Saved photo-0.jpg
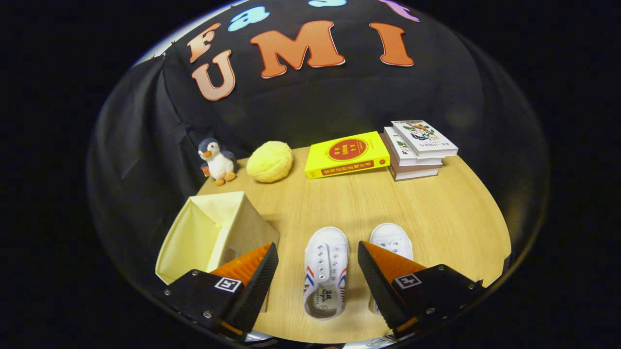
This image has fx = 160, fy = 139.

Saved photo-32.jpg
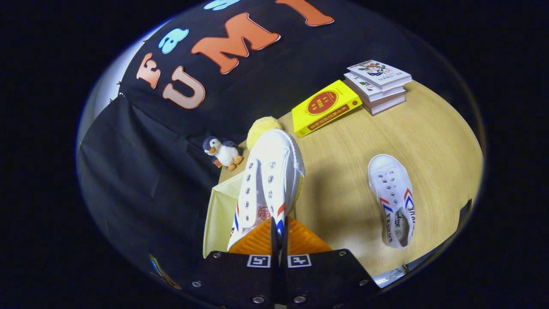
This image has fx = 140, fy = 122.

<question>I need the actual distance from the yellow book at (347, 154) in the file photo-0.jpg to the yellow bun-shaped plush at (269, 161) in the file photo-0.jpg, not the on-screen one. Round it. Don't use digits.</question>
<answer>Twenty-five centimetres.</answer>
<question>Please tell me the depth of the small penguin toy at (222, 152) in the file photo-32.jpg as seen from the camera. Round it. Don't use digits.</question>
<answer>Sixty-eight centimetres.</answer>
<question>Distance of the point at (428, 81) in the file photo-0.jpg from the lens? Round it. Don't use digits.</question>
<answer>Forty-four centimetres.</answer>
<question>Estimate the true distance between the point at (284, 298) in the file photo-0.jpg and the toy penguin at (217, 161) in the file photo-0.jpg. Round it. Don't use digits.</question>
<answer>Sixty-three centimetres.</answer>
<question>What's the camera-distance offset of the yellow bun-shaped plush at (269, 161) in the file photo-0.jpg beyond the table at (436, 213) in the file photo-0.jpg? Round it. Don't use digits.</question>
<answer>Nineteen centimetres.</answer>
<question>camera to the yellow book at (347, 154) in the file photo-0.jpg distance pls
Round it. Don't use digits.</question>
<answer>Forty-nine centimetres.</answer>
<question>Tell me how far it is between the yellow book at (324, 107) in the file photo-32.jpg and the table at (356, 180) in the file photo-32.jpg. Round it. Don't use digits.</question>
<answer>Thirty-one centimetres.</answer>
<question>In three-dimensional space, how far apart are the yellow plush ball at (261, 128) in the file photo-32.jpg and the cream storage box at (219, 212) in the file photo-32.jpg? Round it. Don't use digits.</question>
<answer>Thirty-seven centimetres.</answer>
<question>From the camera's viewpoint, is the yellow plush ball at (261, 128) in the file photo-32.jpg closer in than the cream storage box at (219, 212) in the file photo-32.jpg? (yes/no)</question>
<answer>No.</answer>
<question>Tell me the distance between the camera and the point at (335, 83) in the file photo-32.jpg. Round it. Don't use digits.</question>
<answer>Forty-seven centimetres.</answer>
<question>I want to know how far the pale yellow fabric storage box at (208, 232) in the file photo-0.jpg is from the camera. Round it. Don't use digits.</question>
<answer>Thirty-four centimetres.</answer>
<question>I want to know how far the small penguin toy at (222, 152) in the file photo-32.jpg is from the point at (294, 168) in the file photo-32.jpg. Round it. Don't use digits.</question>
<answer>Sixty-one centimetres.</answer>
